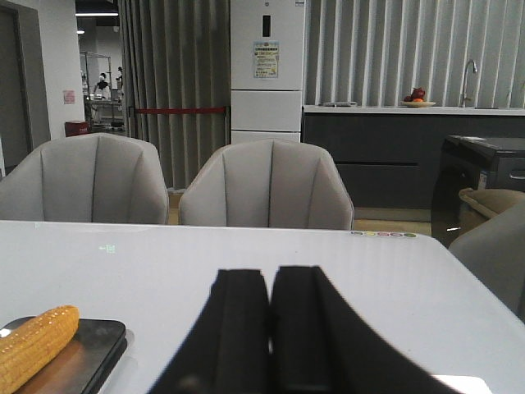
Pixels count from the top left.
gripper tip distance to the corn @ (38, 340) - 0.349 metres
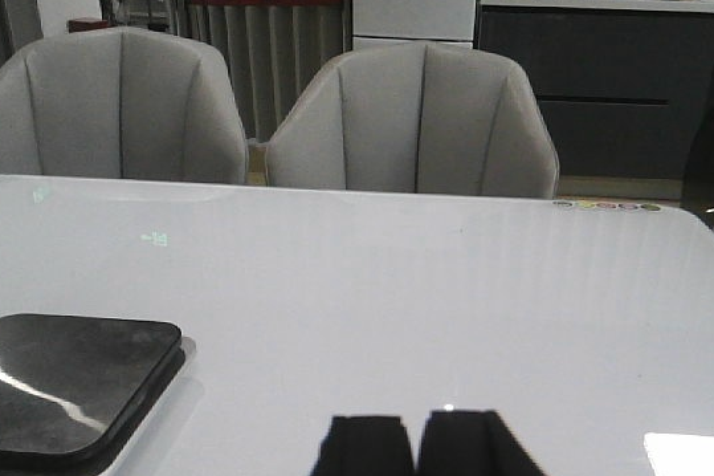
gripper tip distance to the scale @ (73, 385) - 0.334 metres
